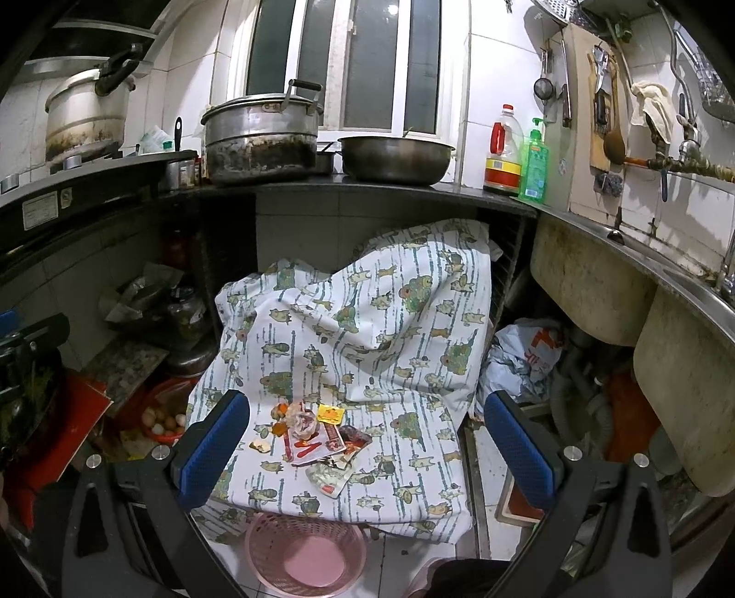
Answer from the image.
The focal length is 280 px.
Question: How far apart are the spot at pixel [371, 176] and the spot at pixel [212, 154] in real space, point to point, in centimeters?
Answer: 33 centimeters

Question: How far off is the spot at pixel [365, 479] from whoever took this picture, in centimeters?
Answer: 45 centimeters

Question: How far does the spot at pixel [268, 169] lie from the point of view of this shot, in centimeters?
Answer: 46 centimeters

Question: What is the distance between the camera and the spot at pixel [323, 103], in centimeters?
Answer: 77 centimeters

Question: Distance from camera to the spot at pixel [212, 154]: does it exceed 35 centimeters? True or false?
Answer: True

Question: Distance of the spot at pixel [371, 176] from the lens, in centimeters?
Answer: 51 centimeters

